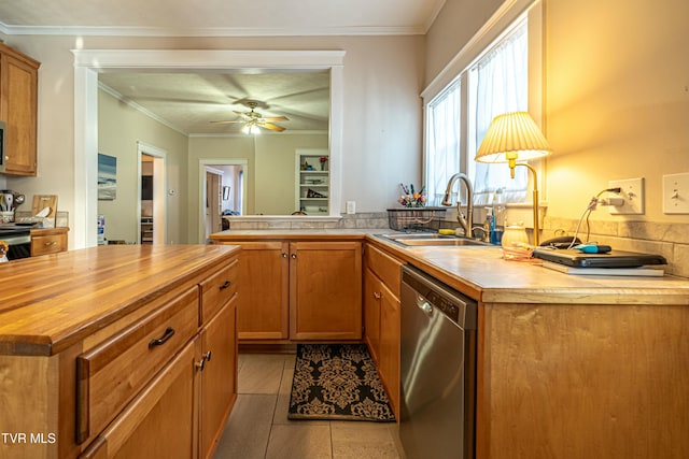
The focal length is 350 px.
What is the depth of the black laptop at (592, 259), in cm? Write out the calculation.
Opposite edges: (533, 257), (667, 260)
Actual size ~ 34.4 cm
Apparent size = sqrt((667 - 533)**2 + (260 - 257)**2) = 134 px
Depth = focal length * actual size / apparent size = 350 * 34.4 / 134 = 89.9 cm
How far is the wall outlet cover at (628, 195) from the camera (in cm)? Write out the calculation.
Opposite edges: (626, 178), (626, 215)
Actual size ~ 10.7 cm
Apparent size = 215 - 178 = 37 px
Depth = focal length * actual size / apparent size = 350 * 10.7 / 37 = 101.2 cm
